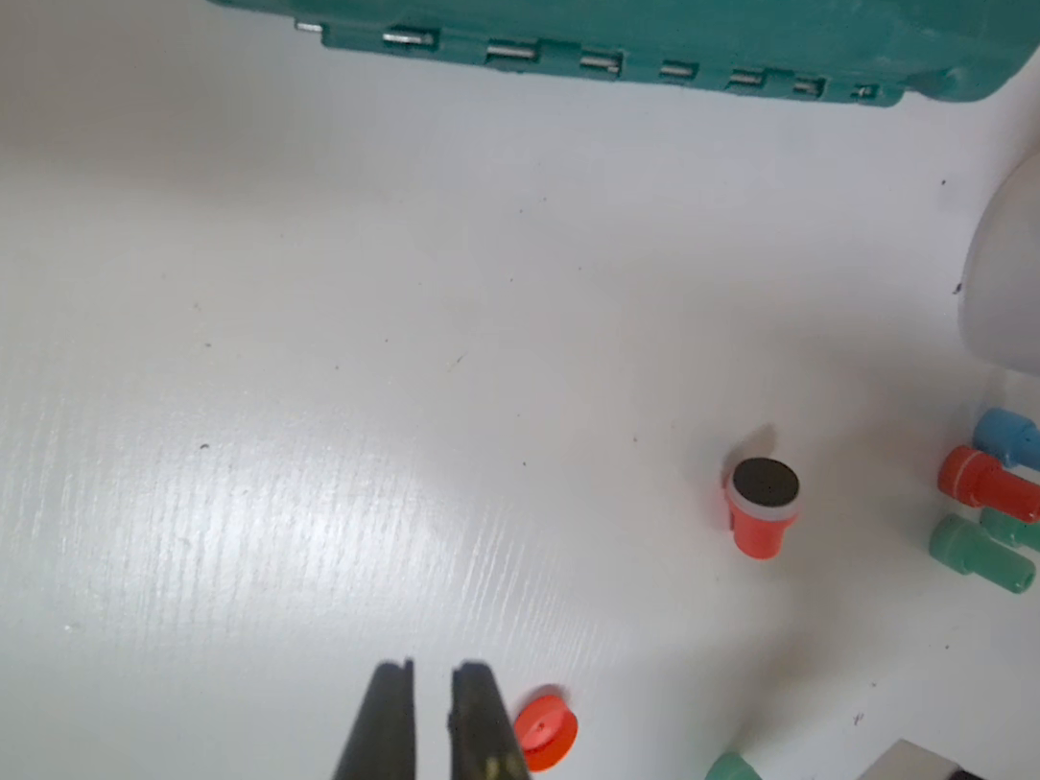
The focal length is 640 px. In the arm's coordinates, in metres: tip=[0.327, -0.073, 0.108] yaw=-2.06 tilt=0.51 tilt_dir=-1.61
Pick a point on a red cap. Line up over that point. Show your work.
Red cap: pixel (971, 476)
Spot straight below the gripper: (281, 447)
Gap right in the picture: about 0.334 m
Gap up in the picture: about -0.072 m
Picture right, in the arm's axes = (cos(yaw), sin(yaw)) = (cos(-2.06), sin(-2.06)) = (-0.470, -0.883)
Picture up, in the arm's axes = (-sin(yaw), cos(yaw)) = (0.883, -0.470)
Move = gap right * picture right + gap up * picture up = 0.334 * (-0.470, -0.883) + (-0.072) * (0.883, -0.470) = (-0.221, -0.261) m
Target = tip + move = (0.327, -0.073) + (-0.221, -0.261) = (0.106, -0.334) m
Distance to move = sqrt((-0.221)^2 + (-0.261)^2) = 0.342 m
Lined up before moving (within 0.02 m)? 0.342 >= 0.02, so no
